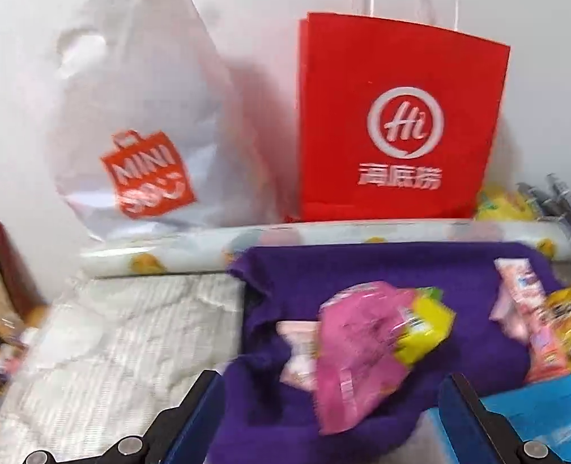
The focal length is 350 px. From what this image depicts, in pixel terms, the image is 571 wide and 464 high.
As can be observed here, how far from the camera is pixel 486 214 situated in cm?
41.9

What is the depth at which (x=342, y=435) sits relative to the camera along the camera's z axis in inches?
6.63

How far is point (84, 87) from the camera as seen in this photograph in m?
0.276

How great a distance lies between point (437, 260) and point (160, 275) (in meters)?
0.309

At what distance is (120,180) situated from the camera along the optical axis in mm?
352

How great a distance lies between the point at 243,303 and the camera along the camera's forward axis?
28.3 centimetres

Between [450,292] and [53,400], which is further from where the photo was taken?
[450,292]

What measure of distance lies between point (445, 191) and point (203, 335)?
12.57 inches

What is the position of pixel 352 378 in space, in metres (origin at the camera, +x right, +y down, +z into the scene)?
(0.037, 0.083, 0.184)

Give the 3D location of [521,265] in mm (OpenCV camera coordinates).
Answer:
(221, 25, 275)

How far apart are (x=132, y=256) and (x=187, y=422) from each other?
312mm

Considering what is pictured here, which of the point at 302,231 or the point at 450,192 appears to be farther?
the point at 450,192

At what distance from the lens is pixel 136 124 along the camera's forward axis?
31.2cm

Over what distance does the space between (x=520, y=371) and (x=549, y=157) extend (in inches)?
17.54

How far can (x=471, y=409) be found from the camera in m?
0.077

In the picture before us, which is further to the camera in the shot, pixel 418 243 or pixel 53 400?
pixel 418 243

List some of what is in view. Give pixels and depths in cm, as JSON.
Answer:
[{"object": "white plastic bag", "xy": [143, 115], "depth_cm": 30.8}, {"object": "pink packet", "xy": [358, 347], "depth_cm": 19.3}, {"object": "yellow packet", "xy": [424, 330], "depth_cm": 18.6}]

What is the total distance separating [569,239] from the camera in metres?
0.374
